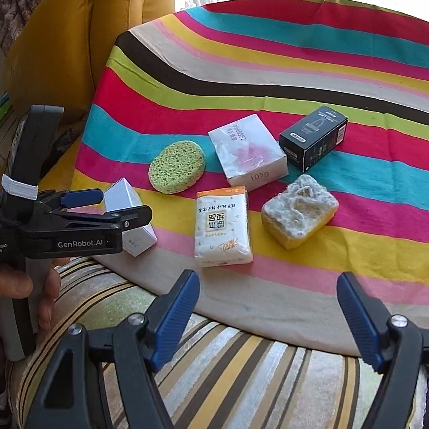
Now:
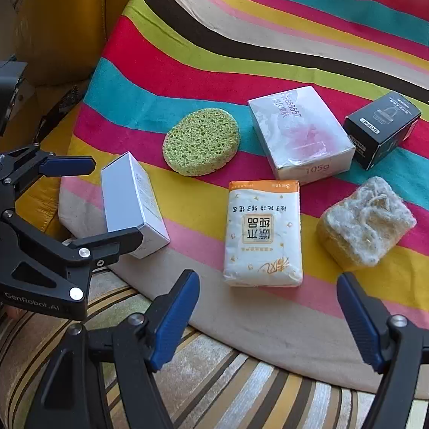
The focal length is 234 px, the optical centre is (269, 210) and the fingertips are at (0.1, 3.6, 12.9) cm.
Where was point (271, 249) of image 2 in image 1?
[225, 234]
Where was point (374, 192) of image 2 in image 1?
[301, 185]
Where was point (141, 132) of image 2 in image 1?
[130, 164]
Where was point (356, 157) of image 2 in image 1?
[292, 163]
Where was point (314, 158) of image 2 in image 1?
[254, 168]
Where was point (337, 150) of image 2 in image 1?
[272, 159]
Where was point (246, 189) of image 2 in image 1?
[207, 195]
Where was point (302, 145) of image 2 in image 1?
[245, 159]
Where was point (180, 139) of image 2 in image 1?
[161, 166]
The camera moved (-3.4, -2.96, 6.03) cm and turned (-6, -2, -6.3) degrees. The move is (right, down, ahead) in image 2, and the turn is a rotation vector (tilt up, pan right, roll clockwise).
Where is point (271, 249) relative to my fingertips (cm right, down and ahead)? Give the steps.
Same point in image 1: (225, 234)
Lens distortion: small
With the camera's turn undone = (225, 234) rotated by (6, 2, 6.3) degrees = (233, 205)
Disparity in y = 205 − 249 = -44 px
Pixels from centre = 205 − 210 = -5 px
Depth = (focal length × move down − pixels from centre × move ahead) / disparity = (234 × (-2.96) − (-5) × 6.03) / (-44) = (-692.64 − (-30.15)) / (-44) = -662.49 / (-44) = 15.1 cm
Right of the camera = (x − centre x) × depth / focal length = (271 − 269) × 15.1 / 234 = 0.1 cm
Down from the camera = (y − centre y) × depth / focal length = (249 − 210) × 15.1 / 234 = 2.5 cm
From the fingertips = (right, down, depth) − fingertips = (0.1, 2.5, 15.1) − (0.1, 3.6, 12.9) = (0.0, -1.1, 2.2) cm
Would the fingertips close on that exact spot? no
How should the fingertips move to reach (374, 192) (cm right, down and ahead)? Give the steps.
Same point in image 1: (301, 185)
Lens distortion: too large to triangulate
Depth by eye ≈ 15.5 cm
Right of the camera ≈ 7.6 cm
Down from the camera ≈ -1.3 cm
From the fingertips = (right, down, depth) − fingertips = (7.6, -1.3, 15.5) − (0.1, 3.6, 12.9) = (7.5, -4.9, 2.6) cm
Would the fingertips close on that exact spot? no
